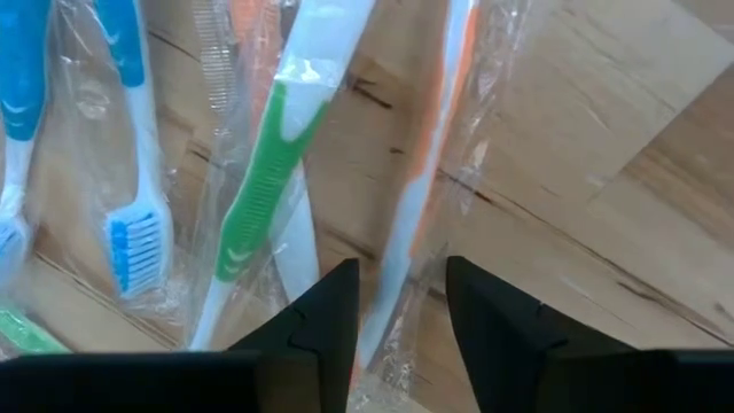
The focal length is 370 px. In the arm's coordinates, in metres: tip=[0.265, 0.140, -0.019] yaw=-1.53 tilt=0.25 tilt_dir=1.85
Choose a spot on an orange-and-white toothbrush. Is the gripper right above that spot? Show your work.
Orange-and-white toothbrush: at (415, 196)
Going straight down, the gripper lands at: (410, 269)
Gap right in the picture ≈ 0.002 m
Gap up in the picture ≈ 0.027 m
Picture right, in the arm's axes = (cos(yaw), sin(yaw)) = (cos(-1.53), sin(-1.53)) = (0.041, -0.999)
Picture up, in the arm's axes = (-sin(yaw), cos(yaw)) = (0.999, 0.041)
Move = gap right × picture right + gap up × picture up = 0.002 × (0.041, -0.999) + 0.027 × (0.999, 0.041) = (0.027, -0.001) m
New position = tip + move = (0.265, 0.140) + (0.027, -0.001) = (0.292, 0.139) m
Length of the move = √(0.027² + (-0.001)²) = 0.027 m
Lined up (within 0.02 m)? 0.027 ≥ 0.02, so no
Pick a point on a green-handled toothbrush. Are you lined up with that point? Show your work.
Green-handled toothbrush: at (270, 182)
Going straight down, the gripper lands at: (410, 269)
Gap right in the picture ≈ -0.037 m
Gap up in the picture ≈ 0.027 m
Picture right, in the arm's axes = (cos(yaw), sin(yaw)) = (cos(-1.53), sin(-1.53)) = (0.041, -0.999)
Picture up, in the arm's axes = (-sin(yaw), cos(yaw)) = (0.999, 0.041)
Move = gap right × picture right + gap up × picture up = -0.037 × (0.041, -0.999) + 0.027 × (0.999, 0.041) = (0.025, 0.038) m
New position = tip + move = (0.265, 0.140) + (0.025, 0.038) = (0.290, 0.178) m
Length of the move = √(0.025² + 0.038²) = 0.045 m
Lined up (within 0.02 m)? 0.045 ≥ 0.02, so no
